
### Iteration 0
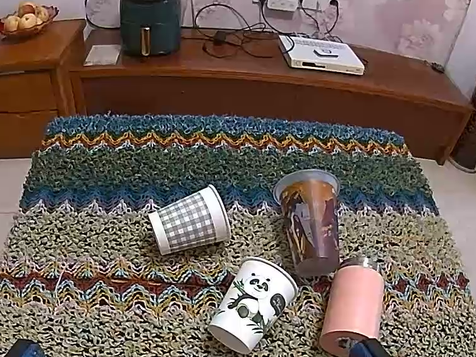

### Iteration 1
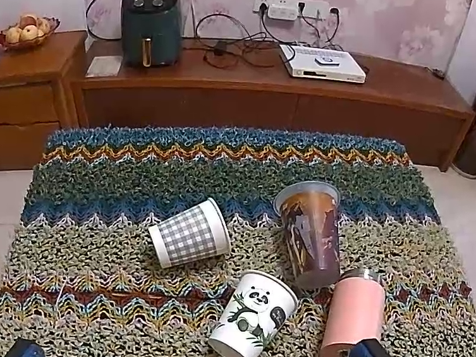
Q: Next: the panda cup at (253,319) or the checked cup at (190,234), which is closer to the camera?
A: the panda cup
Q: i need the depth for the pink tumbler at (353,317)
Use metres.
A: 0.380 metres
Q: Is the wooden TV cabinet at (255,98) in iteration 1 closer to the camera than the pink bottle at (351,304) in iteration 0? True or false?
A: false
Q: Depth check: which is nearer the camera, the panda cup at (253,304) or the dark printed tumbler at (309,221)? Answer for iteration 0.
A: the panda cup
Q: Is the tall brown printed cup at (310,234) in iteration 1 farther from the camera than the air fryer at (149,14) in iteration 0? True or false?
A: false
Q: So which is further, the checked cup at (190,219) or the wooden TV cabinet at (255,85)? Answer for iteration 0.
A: the wooden TV cabinet
